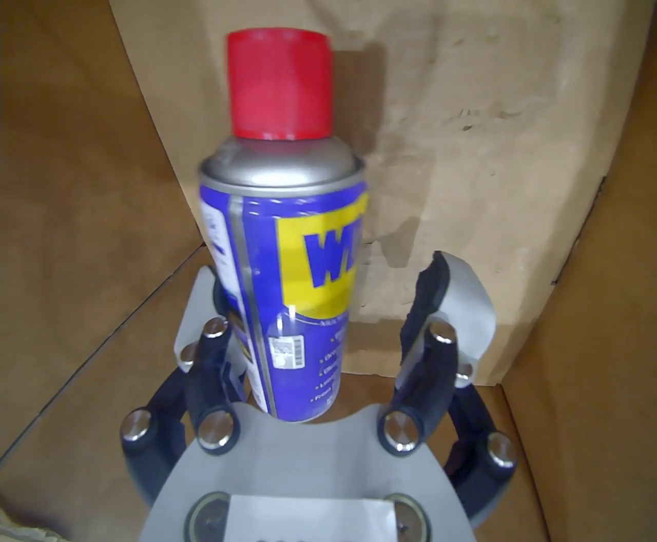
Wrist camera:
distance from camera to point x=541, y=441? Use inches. Around 5.6 inches.
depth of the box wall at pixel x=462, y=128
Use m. Approximately 0.100 meters.
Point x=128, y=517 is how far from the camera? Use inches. The depth is 4.0 inches.
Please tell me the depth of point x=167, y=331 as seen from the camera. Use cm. I'd say 13.5 centimeters.
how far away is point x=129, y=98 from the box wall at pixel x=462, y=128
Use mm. They're about 154 millimeters apart.
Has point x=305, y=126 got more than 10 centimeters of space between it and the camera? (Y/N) N
